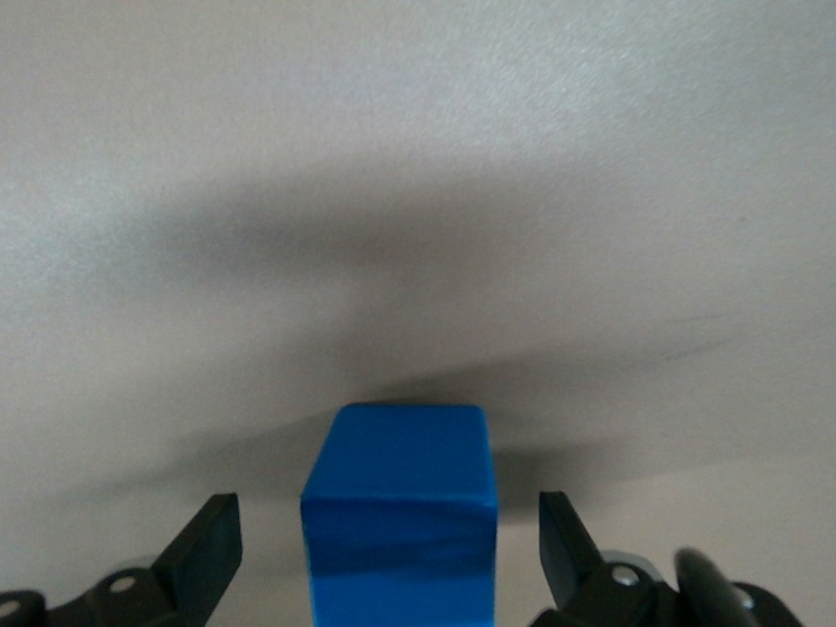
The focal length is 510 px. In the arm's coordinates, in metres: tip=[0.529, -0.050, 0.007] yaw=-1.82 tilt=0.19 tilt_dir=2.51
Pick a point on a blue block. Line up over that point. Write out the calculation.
Blue block: at (399, 497)
Where the gripper would land: (387, 499)
Error right in the picture: about 0.008 m
Error up in the picture: about 0.026 m
Picture right, in the arm's axes = (cos(yaw), sin(yaw)) = (cos(-1.82), sin(-1.82)) = (-0.247, -0.969)
Picture up, in the arm's axes = (-sin(yaw), cos(yaw)) = (0.969, -0.247)
Move = error right * picture right + error up * picture up = 0.008 * (-0.247, -0.969) + 0.026 * (0.969, -0.247) = (0.023, -0.014) m
Goal = tip + move = (0.529, -0.050) + (0.023, -0.014) = (0.552, -0.064) m
Distance to move = sqrt(0.023^2 + (-0.014)^2) = 0.027 m
Lined up already (within 0.02 m)? 0.027 >= 0.02, so no
